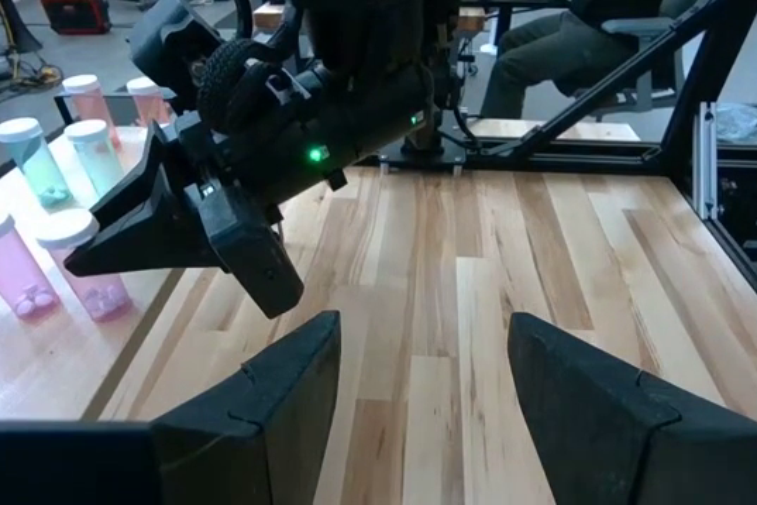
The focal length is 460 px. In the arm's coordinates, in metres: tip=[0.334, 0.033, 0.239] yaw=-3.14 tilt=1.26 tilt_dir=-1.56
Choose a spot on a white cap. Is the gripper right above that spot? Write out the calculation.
White cap: pixel (14, 130)
Going straight down, the gripper lands: below the image
Gap right in the image ≈ -0.281 m
Gap up in the image ≈ 0.232 m
Image right, in the arm's axes = (cos(yaw), sin(yaw)) = (cos(-3.14), sin(-3.14)) = (-1.000, -0.002)
Image up, in the arm's axes = (-sin(yaw), cos(yaw)) = (0.002, -1.000)
Move = gap right * image right + gap up * image up = -0.281 * (-1.000, -0.002) + 0.232 * (0.002, -1.000) = (0.281, -0.231) m
Target = tip + move = (0.334, 0.033) + (0.281, -0.231) = (0.615, -0.198) m
Distance to move = sqrt(0.281^2 + (-0.231)^2) = 0.364 m
Lined up (within 0.02 m)? 0.364 >= 0.02, so no
